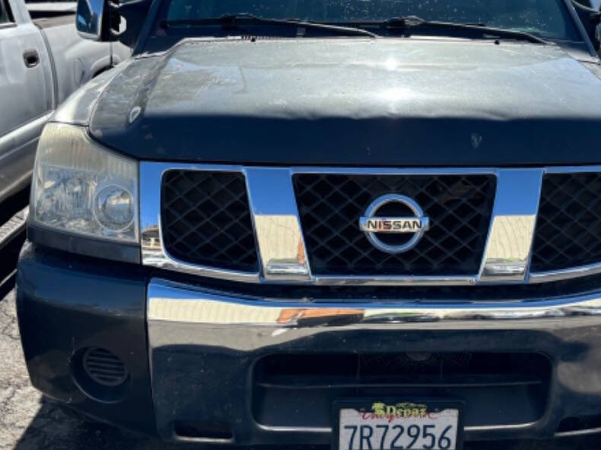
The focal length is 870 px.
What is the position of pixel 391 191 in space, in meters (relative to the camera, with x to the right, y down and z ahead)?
(0.24, -0.09, 2.33)

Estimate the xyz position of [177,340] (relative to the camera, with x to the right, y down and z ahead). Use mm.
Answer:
(-321, 303, 2323)

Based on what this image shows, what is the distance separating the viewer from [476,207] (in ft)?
7.69

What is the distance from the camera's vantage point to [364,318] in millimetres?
2283

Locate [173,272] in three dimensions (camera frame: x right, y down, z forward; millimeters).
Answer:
(-341, 127, 2386)

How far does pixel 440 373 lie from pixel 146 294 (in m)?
0.83

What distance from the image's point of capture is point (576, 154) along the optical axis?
232 centimetres

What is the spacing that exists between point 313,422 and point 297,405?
2.6 inches

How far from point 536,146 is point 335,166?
55 centimetres

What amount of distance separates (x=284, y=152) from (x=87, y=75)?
402 centimetres

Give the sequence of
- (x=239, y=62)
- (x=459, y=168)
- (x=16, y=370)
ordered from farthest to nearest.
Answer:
(x=16, y=370) > (x=239, y=62) > (x=459, y=168)

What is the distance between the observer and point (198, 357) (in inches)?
91.6

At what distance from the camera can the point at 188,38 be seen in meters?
3.40

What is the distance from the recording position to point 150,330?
2.33 m

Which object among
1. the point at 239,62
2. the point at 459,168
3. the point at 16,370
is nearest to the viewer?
the point at 459,168

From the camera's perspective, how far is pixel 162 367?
236 centimetres

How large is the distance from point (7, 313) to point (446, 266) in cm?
269

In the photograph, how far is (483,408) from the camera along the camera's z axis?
7.79ft

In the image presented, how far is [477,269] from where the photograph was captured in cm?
233

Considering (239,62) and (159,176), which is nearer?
(159,176)

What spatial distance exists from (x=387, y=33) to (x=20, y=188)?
7.97 ft

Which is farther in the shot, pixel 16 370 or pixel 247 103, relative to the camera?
pixel 16 370

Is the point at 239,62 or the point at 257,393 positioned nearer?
the point at 257,393
